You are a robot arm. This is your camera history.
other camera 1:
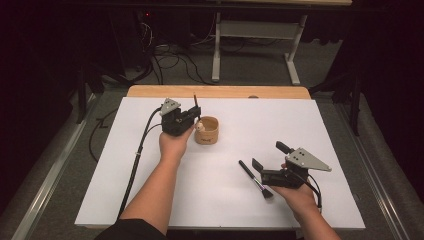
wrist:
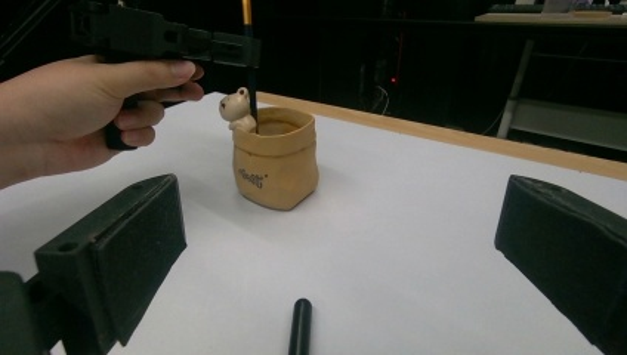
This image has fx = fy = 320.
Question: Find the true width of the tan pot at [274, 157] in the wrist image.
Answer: 7.5cm

